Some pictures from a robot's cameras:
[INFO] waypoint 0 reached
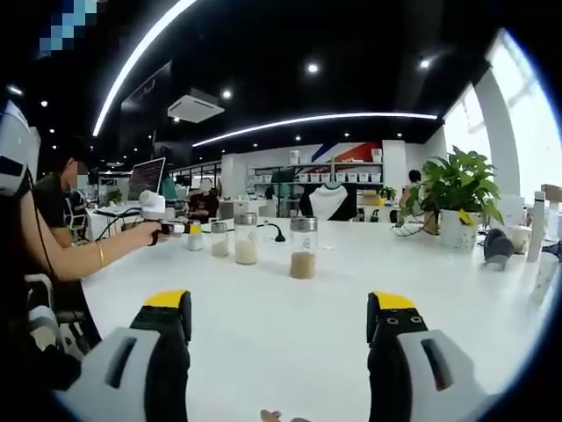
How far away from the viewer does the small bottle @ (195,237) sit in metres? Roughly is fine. 0.5 m.
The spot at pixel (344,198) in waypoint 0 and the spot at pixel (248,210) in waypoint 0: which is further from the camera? The spot at pixel (248,210) in waypoint 0.
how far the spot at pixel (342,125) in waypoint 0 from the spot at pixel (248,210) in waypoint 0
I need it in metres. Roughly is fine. 3.3 m.
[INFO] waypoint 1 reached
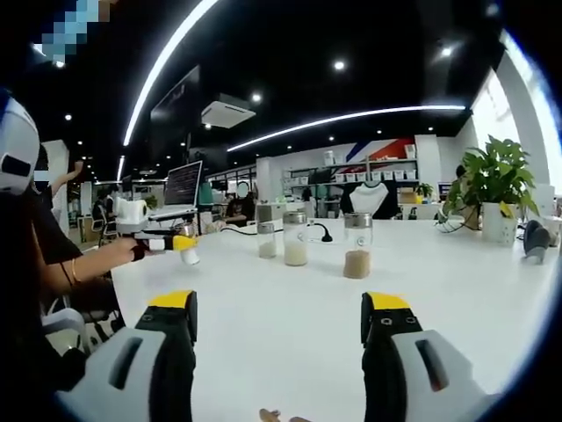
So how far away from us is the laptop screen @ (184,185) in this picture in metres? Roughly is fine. 0.9 m.
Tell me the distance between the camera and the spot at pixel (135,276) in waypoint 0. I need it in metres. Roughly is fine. 0.3 m.
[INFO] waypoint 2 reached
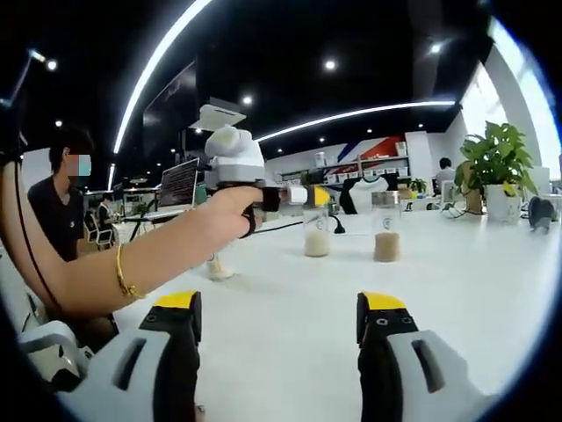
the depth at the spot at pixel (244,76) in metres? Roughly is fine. 2.4 m.
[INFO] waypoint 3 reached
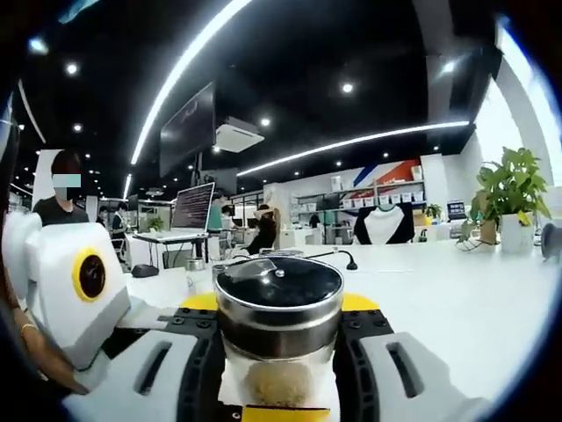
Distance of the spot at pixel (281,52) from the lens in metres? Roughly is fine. 1.7 m.
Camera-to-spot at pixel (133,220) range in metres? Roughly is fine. 3.4 m.
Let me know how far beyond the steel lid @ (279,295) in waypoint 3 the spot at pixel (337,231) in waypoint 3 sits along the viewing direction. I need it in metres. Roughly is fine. 5.0 m.
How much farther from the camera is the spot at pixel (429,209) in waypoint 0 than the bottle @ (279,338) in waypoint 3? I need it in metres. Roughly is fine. 0.5 m.
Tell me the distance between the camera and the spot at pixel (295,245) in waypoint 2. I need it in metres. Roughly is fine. 0.5 m.
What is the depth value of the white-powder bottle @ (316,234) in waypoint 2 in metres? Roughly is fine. 0.4 m.
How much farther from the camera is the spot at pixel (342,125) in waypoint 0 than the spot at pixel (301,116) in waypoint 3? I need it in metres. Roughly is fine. 1.2 m.
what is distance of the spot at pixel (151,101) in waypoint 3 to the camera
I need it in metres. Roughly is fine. 2.2 m.
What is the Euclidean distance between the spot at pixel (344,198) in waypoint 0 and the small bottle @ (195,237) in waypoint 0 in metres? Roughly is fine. 1.0 m.
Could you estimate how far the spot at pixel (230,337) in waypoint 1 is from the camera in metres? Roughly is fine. 0.2 m.
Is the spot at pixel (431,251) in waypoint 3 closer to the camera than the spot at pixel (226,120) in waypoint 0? Yes.
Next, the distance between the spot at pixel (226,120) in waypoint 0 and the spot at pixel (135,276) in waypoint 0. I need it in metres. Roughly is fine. 4.7 m.
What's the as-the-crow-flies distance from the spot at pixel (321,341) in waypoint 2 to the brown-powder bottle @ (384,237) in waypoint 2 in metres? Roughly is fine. 0.2 m.
